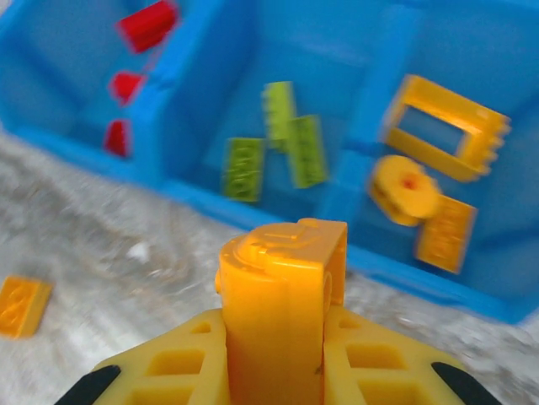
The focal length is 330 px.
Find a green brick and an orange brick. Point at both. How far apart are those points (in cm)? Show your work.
Green brick: pixel (307, 160), depth ~ 30.6 cm
Orange brick: pixel (23, 295), depth ~ 28.4 cm
Difference in the image plane ~ 27.8 cm
Depth difference = 30.6 - 28.4 = 2.2 cm
Total distance = sqrt(difference in the image plane**2 + depth difference**2) = sqrt(27.8**2 + 2.2**2) = 27.9 cm
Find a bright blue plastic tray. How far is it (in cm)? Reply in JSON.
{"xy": [347, 52], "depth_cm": 34.6}
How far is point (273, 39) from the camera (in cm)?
37.0
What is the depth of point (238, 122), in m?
0.350
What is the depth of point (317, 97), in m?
0.356
